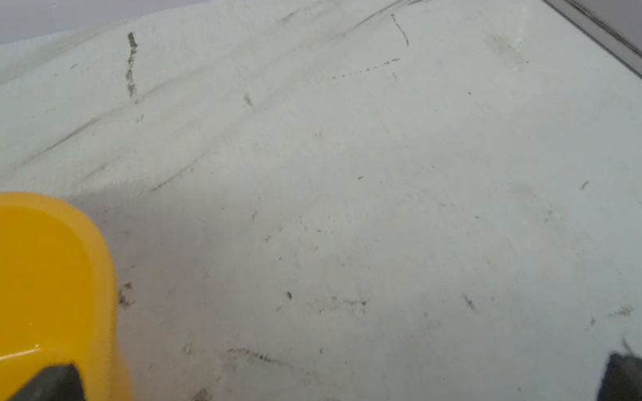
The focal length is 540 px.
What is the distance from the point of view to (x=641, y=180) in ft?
0.816

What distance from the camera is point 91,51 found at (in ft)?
1.152

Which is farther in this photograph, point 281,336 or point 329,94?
point 329,94

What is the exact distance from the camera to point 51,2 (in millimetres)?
384

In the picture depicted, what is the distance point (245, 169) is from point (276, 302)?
0.073 metres

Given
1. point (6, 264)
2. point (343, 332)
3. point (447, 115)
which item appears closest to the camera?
point (6, 264)

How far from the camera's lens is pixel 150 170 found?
27.6 cm

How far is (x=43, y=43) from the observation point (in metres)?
0.362

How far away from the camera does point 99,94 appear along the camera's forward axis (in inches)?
12.57

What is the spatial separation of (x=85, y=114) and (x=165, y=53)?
0.064 m

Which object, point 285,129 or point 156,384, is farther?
point 285,129

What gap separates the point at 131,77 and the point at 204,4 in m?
0.089

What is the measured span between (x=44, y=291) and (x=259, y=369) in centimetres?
7.6

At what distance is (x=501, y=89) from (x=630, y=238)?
102mm

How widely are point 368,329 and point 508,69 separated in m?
0.173

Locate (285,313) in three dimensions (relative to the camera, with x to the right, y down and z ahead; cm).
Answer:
(-1.3, 3.7, 22.0)

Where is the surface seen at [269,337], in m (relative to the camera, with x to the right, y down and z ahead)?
(-0.019, 0.044, 0.214)

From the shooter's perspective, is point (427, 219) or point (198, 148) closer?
point (427, 219)

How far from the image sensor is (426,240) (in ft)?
0.775

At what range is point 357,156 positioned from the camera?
0.892 feet

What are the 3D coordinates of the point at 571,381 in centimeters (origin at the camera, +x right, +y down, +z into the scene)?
(8.4, 5.4, 19.7)

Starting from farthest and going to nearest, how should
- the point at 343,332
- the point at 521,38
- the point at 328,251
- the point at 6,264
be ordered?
the point at 521,38, the point at 328,251, the point at 343,332, the point at 6,264

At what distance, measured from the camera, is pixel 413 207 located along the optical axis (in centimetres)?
24.9
